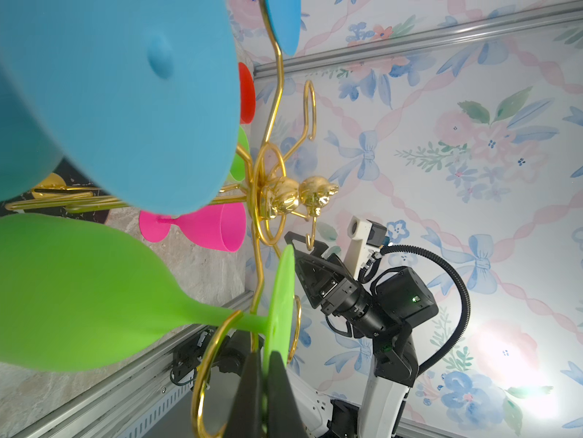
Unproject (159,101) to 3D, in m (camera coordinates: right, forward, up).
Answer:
(-0.031, 0.055, 0.026)

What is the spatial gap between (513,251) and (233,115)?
2.712ft

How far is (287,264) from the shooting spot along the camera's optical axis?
0.411ft

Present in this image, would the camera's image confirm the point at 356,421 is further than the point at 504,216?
No

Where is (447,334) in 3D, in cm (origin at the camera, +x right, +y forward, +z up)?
(41.6, 71.2, -29.3)

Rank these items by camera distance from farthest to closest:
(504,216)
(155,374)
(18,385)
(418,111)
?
(418,111) → (504,216) → (155,374) → (18,385)

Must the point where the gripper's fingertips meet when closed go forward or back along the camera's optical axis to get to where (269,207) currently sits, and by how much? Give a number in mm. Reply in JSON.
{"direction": "forward", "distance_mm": 69}

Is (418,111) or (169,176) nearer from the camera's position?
(169,176)

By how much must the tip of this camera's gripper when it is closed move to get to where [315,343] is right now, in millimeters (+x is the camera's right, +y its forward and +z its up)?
(85, 716, -329)

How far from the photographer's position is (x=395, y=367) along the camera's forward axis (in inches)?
15.74

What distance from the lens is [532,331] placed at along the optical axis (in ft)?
2.190

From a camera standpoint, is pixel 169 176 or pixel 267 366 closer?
pixel 169 176

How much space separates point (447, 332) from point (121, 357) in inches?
32.03

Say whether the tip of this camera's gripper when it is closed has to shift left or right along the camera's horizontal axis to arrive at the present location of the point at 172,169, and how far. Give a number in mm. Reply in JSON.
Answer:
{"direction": "left", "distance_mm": 19}

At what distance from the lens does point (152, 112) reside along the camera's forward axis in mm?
53

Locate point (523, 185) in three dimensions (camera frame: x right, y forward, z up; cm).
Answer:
(56.6, 68.0, 7.6)

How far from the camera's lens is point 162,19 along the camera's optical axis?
0.055 meters

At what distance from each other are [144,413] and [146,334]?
0.451 m

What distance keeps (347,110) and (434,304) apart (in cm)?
59.7

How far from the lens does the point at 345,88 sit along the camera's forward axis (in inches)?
31.19

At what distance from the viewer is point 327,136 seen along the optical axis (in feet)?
2.635

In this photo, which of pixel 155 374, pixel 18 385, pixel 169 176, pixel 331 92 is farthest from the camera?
pixel 331 92

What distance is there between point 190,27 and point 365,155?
762mm

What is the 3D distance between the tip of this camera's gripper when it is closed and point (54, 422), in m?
0.391

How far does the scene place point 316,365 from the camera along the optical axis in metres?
0.812

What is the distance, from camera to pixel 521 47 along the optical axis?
2.270ft

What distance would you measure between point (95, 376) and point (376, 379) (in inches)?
17.49
